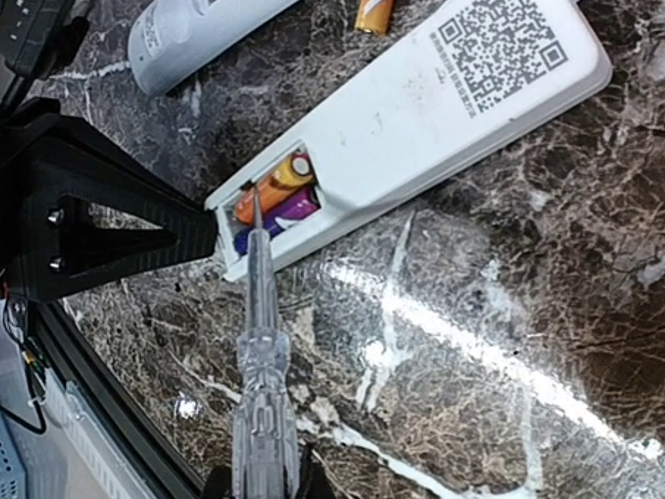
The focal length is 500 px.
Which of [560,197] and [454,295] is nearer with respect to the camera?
[560,197]

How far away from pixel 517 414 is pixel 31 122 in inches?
8.10

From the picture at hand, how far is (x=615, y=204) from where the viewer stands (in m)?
0.116

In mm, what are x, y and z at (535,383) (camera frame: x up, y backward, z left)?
(-38, -134, -59)

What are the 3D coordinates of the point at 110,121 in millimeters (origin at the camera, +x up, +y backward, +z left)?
(79, -281, 135)

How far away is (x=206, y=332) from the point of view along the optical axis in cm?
23.4

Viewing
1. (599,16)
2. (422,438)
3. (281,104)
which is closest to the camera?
(599,16)

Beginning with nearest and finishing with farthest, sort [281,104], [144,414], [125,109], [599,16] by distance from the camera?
[599,16], [281,104], [125,109], [144,414]

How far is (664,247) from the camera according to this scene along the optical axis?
0.108m

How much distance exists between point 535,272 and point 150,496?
0.287 metres

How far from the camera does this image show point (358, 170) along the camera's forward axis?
14.1 cm

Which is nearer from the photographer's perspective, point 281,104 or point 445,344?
point 445,344

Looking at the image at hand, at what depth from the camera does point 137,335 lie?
0.283m

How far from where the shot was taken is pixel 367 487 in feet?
0.582

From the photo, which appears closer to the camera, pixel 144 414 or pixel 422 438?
pixel 422 438

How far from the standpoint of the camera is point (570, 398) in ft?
0.419

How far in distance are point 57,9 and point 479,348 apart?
0.168 meters

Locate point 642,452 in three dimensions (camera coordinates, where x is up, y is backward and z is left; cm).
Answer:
(-5.5, -11.4, -8.6)

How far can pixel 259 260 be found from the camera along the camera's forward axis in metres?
0.128

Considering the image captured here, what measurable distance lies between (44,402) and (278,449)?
0.451m

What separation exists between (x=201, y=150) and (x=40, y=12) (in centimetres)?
10.4

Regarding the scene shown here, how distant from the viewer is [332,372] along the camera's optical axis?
0.604 feet

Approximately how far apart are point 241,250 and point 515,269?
9.6 centimetres
